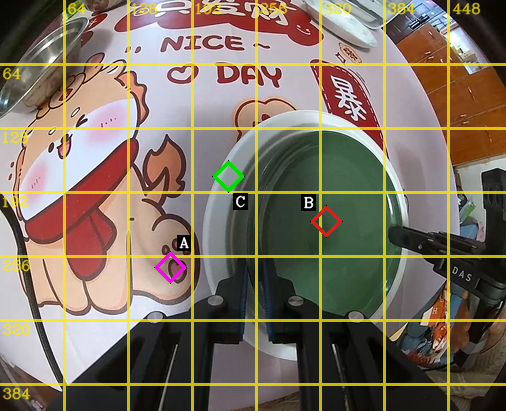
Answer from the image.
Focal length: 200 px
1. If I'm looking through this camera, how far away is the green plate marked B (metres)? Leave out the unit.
0.152
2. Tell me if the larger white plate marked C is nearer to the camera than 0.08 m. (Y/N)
N
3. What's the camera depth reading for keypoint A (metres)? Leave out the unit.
0.128
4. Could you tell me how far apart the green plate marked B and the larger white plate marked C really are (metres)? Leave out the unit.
0.086
